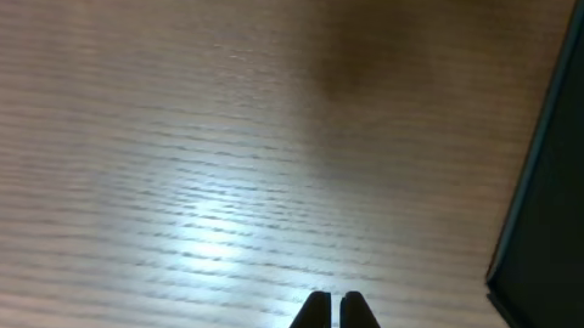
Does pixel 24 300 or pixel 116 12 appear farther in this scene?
pixel 24 300

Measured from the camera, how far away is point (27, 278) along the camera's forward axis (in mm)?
176

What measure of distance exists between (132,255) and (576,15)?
0.648 feet

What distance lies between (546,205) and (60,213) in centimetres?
18.7

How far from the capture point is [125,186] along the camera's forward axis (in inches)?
6.45

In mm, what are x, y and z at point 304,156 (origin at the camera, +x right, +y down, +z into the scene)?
(5, -3, 156)

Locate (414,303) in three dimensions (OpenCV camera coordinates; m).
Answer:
(0.054, 0.061, 0.168)

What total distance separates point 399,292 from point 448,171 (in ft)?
0.186

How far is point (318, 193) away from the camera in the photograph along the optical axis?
0.160m

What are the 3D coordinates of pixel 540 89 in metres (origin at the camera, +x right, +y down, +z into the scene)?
(0.097, -0.029, 0.144)

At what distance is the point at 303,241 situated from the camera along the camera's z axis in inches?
6.48

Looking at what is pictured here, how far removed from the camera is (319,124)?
153 millimetres

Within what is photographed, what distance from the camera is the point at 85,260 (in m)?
0.172

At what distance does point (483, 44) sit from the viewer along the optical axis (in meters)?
0.142

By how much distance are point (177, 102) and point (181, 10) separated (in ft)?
0.109

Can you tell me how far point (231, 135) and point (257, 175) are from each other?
19 millimetres

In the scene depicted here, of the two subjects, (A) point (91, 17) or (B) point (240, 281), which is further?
(B) point (240, 281)

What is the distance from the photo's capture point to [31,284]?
176 millimetres

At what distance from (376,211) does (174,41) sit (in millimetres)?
101

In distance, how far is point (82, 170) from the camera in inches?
6.44
